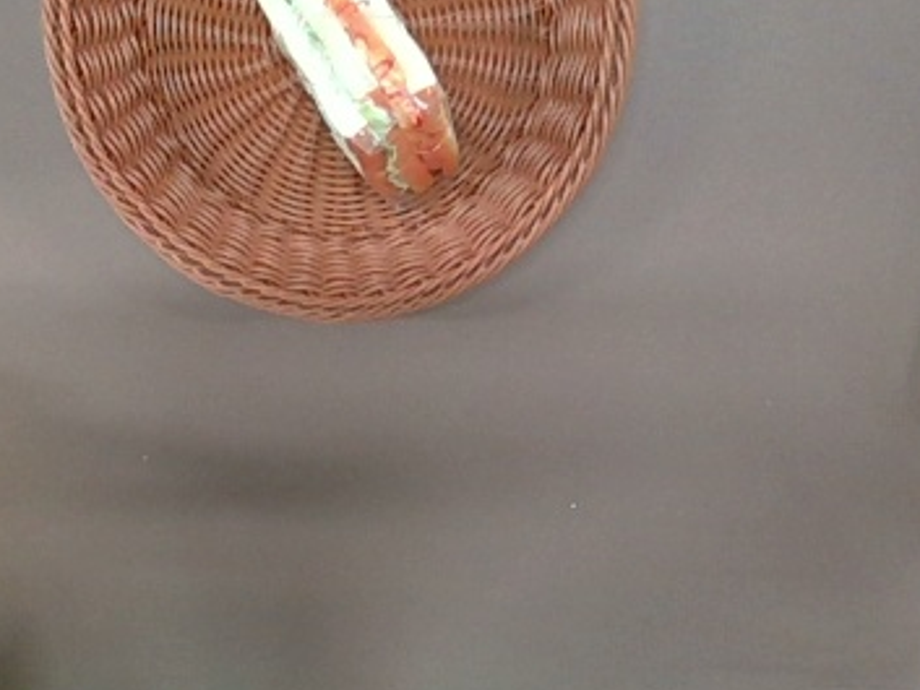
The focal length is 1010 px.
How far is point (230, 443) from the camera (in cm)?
64.7
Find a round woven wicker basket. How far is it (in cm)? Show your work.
Pixel: (142, 175)
Edge pixels: (48, 65), (632, 65)
Size in pixels = 632 - 48 = 584 px
Actual size ≈ 29.3 cm
Depth = focal length × actual size / size in pixels = 1010 × 29.3 / 584 = 50.7 cm
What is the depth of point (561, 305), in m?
0.599
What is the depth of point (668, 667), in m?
0.689
